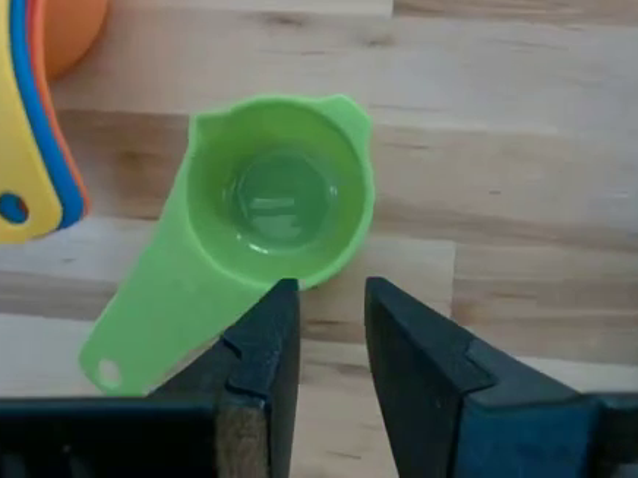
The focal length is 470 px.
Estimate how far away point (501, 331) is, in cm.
18.8
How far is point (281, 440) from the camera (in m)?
0.071
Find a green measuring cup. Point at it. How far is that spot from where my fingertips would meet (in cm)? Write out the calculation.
Where the fingertips would meet: at (336, 298), depth ≈ 10.9 cm
Green measuring cup: at (268, 212), depth ≈ 18.5 cm
Ahead = object depth - fingertip depth = 18.5 - 10.9 = 7.6 cm
Right of the fingertips ≈ -1.9 cm
Down from the fingertips ≈ -2.0 cm
Distance = √(ahead² + right² + down²) = √(7.6² + (-1.9)² + (-2.0)²) = 8.1 cm
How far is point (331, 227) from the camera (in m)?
0.176
